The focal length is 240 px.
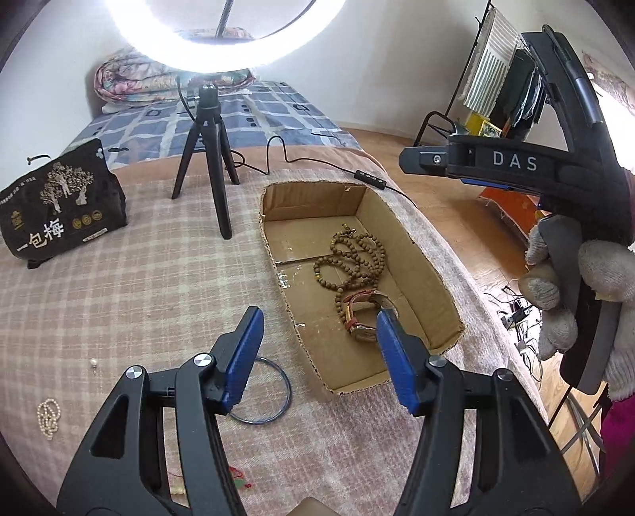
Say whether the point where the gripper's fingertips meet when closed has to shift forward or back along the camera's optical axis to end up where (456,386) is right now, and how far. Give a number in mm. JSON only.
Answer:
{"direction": "back", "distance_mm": 70}

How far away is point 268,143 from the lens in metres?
0.534

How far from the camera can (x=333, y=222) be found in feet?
1.232

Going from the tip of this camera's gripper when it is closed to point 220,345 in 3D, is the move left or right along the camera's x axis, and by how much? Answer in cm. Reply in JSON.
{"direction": "left", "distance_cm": 3.8}

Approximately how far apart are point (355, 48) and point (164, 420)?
6.211 ft

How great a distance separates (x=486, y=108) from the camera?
55.65 inches

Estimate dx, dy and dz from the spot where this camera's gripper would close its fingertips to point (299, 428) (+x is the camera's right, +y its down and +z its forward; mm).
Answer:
(-18, 129, 53)

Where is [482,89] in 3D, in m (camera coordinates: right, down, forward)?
(1.267, -1.243, 1.260)

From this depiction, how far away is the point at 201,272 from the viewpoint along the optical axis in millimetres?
272

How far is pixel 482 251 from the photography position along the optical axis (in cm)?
103.3

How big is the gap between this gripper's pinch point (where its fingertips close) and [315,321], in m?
0.135

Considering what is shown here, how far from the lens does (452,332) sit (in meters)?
0.230

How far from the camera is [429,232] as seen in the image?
1.377 feet

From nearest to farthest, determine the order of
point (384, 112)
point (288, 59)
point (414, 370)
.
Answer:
point (414, 370) → point (288, 59) → point (384, 112)

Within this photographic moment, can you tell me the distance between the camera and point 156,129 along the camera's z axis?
540 millimetres

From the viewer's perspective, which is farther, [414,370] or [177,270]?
[177,270]

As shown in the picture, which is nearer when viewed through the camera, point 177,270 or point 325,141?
point 177,270

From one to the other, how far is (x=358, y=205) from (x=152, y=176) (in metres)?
0.384

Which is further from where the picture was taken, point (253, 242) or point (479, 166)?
point (253, 242)

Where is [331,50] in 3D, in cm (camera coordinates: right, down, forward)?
(8.2, -129.7, 119.5)

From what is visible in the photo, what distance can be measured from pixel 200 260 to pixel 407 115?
209.3cm

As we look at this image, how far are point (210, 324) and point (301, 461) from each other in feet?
0.545

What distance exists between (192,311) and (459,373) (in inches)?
9.99

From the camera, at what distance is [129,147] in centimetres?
44.6

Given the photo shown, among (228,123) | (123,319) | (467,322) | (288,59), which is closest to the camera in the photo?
(123,319)

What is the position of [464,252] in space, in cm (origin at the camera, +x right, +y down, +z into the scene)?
(66.9, 0.7, 98.4)

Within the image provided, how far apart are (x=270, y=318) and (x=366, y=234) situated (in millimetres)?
180
